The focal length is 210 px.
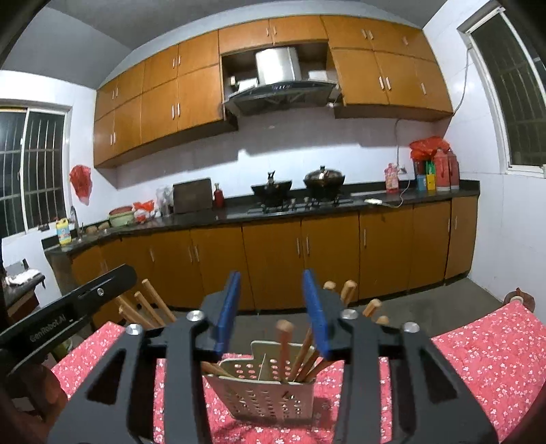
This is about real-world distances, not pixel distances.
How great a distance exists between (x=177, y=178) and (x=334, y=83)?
1.64 metres

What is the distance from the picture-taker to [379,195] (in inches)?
59.16

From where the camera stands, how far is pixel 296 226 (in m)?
1.30

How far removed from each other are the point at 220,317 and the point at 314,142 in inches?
72.32

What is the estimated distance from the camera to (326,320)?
0.08 m

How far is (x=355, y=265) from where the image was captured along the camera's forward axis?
1.31 metres

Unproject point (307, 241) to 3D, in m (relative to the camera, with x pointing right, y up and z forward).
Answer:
(0.218, -0.123, 1.311)

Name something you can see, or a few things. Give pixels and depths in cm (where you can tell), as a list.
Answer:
- red floral cloth (478,351)
- perforated metal holder (262,392): 18.2 cm

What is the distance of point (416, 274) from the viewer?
1.27 m

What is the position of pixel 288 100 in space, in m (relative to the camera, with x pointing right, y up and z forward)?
(0.128, 0.960, 1.465)

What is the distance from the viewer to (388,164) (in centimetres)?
166.9

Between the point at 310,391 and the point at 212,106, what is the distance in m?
1.70

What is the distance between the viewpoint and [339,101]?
4.622ft

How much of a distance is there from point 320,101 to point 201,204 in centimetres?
139.4

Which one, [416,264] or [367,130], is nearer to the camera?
[416,264]

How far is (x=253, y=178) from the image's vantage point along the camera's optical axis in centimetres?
183.4

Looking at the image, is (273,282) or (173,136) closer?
(273,282)

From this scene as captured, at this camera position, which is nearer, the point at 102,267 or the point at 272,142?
the point at 102,267
